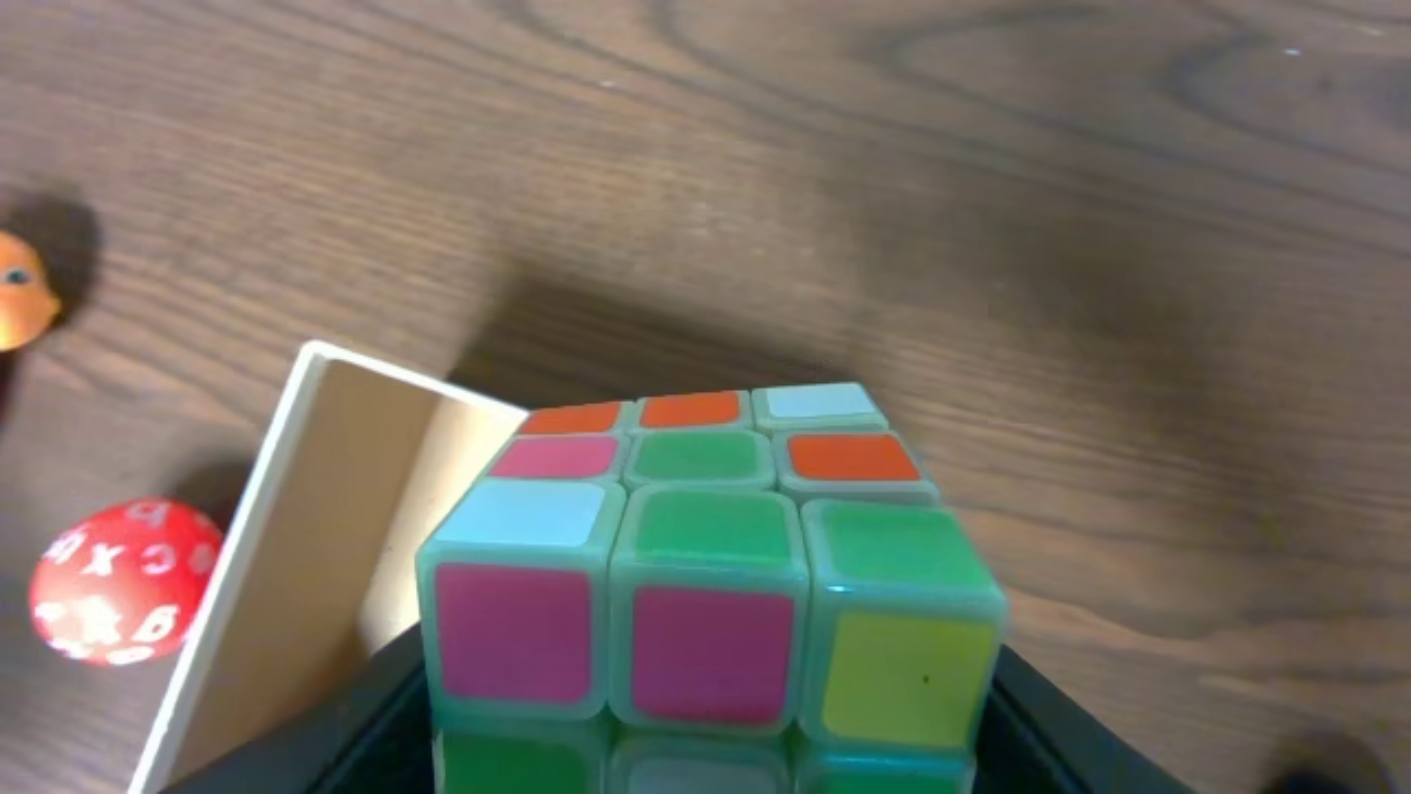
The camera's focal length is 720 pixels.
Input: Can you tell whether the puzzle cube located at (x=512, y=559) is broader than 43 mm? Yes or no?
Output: no
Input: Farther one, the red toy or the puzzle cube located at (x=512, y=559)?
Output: The red toy lies farther out.
